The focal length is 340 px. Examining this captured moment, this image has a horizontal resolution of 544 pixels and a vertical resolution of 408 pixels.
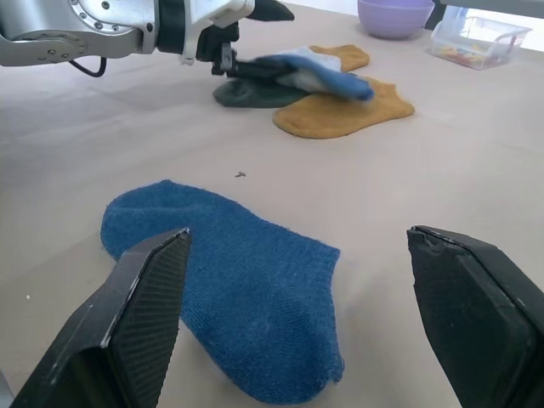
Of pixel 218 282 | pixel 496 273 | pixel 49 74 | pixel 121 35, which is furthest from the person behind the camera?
pixel 49 74

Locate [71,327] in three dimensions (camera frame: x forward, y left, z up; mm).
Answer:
(61, 36, -22)

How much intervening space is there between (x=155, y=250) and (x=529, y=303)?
77 mm

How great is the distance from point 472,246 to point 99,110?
362 mm

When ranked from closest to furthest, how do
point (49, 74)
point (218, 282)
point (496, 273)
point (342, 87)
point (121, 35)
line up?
point (496, 273)
point (218, 282)
point (121, 35)
point (342, 87)
point (49, 74)

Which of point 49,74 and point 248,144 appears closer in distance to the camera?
point 248,144

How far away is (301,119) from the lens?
0.315 metres

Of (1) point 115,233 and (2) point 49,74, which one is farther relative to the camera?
(2) point 49,74

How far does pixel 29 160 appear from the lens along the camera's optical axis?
0.886ft

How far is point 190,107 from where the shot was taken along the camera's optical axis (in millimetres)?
346

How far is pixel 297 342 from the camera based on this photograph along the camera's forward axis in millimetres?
150

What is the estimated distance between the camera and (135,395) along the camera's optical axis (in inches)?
2.48

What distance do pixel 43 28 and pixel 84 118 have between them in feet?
0.324

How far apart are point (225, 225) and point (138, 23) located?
0.193 meters

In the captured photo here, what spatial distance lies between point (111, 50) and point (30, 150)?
0.110 metres

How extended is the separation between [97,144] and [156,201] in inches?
4.54

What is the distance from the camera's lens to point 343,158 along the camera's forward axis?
0.913 ft

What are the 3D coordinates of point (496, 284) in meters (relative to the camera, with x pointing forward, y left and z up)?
(0.065, -0.045, -0.015)

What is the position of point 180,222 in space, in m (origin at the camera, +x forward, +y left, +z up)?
(0.204, 0.054, -0.010)

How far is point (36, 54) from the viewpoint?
254 mm

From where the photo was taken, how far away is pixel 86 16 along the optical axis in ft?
0.837

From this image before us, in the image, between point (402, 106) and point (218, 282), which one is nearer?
point (218, 282)

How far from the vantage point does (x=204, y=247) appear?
0.191 metres
